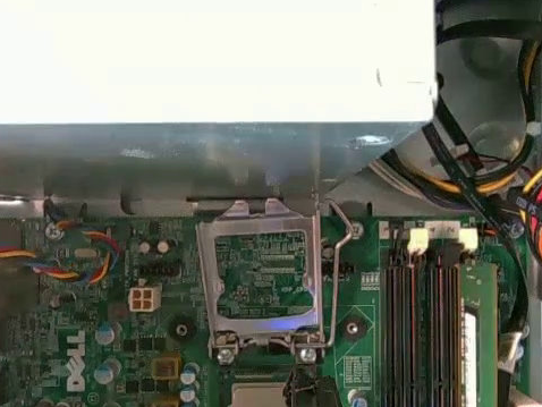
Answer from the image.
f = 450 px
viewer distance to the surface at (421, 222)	19.8 cm.
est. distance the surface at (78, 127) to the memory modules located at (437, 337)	17.7 cm.
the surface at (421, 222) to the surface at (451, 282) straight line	2.9 cm.
